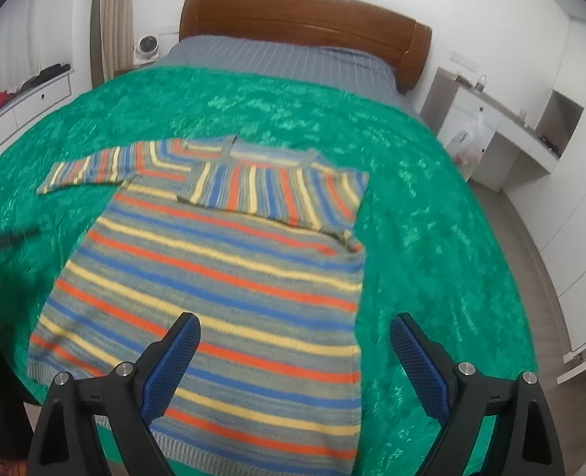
### Range to the surface at x=386, y=77 (cm)?
126.0 cm

### How far does the surface at x=335, y=369 sit from the surface at x=359, y=174 (cm)?
34.4 cm

### From the viewpoint of this shot, is the surface at x=335, y=369 under 9 cm away? (Y/N)
N

### The surface at x=203, y=159 or the surface at x=307, y=456, which one's closer?
The surface at x=307, y=456

### How far back from the lens is the surface at x=359, y=174 (cm)?
44.5 cm

